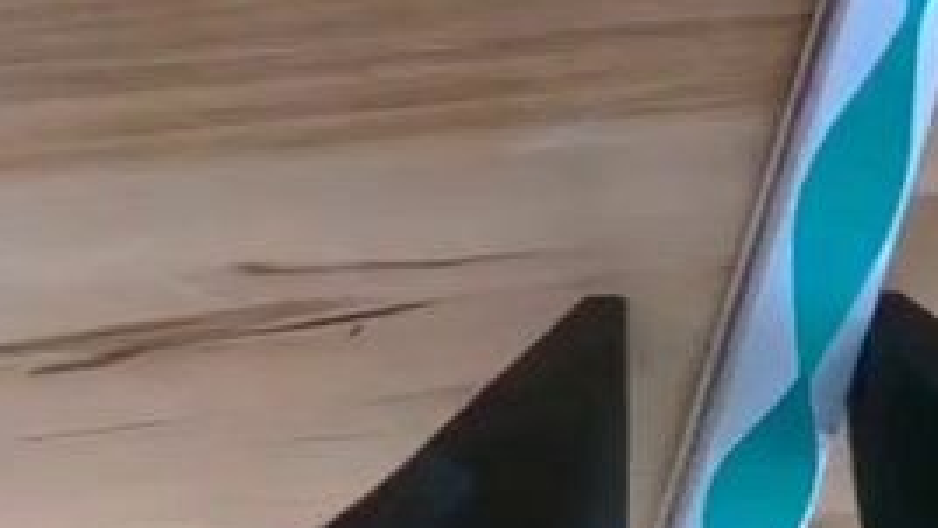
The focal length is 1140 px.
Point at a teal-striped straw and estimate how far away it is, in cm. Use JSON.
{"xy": [862, 141], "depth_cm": 9.1}
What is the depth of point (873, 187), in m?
0.093
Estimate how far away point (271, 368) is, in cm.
10.1
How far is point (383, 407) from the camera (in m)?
0.105
